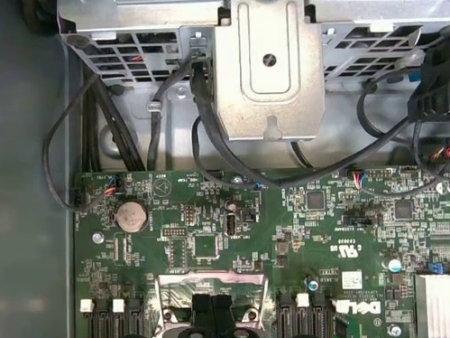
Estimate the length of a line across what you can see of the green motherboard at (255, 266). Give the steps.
Actual span: about 22.7 cm
Edges: (75, 253), (416, 279)
Apparent span = sqrt((416 - 75)^2 + (279 - 253)^2) = 342 px
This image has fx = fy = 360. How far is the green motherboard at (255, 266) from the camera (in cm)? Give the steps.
Distance from the camera = focal length * actual span / apparent span = 360 * 22.7 / 342 = 23.9 cm
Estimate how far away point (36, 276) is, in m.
0.192
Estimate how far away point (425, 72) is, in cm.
18.8
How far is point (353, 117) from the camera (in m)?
0.253
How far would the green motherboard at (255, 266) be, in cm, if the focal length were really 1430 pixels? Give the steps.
Distance from the camera = focal length * actual span / apparent span = 1430 * 22.7 / 342 = 94.9 cm
